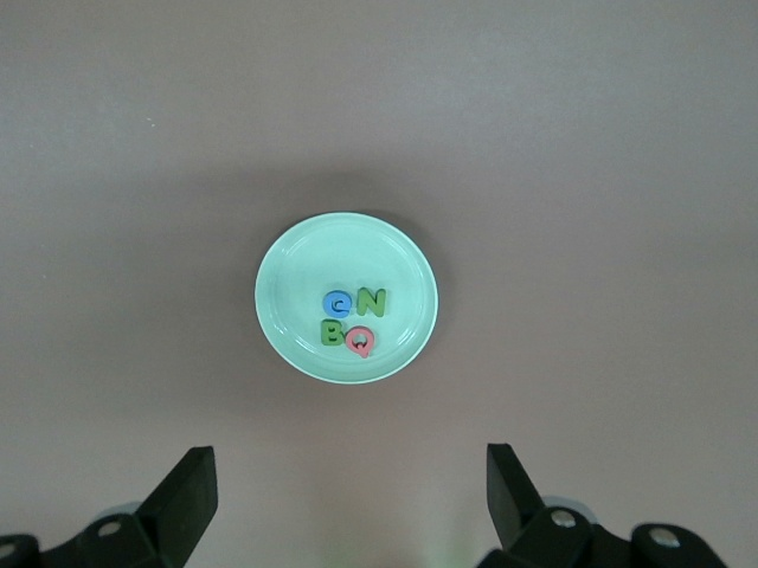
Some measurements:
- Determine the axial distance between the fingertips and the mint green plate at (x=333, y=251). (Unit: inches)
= 13.7
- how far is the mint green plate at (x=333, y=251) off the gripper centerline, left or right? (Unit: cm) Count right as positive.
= -3.9
